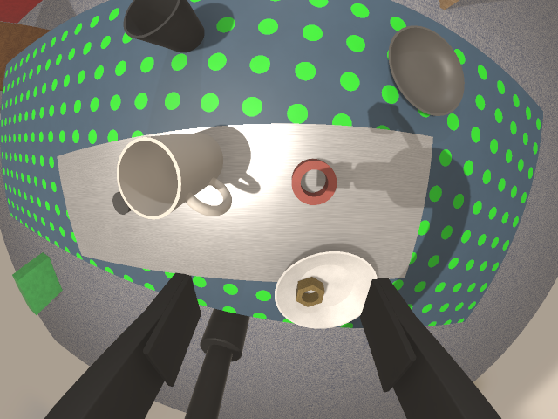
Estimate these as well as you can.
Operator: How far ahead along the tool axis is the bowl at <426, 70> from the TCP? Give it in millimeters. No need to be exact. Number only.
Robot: 194
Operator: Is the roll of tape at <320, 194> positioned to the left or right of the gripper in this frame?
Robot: right
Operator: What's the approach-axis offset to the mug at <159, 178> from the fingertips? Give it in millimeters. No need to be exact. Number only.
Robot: 157
